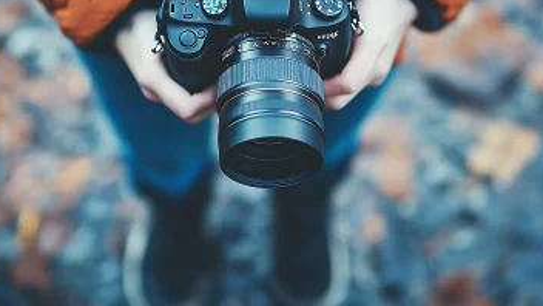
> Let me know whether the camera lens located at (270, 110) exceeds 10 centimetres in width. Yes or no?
No
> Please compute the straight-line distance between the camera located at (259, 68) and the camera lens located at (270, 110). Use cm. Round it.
3
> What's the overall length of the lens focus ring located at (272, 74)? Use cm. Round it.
7
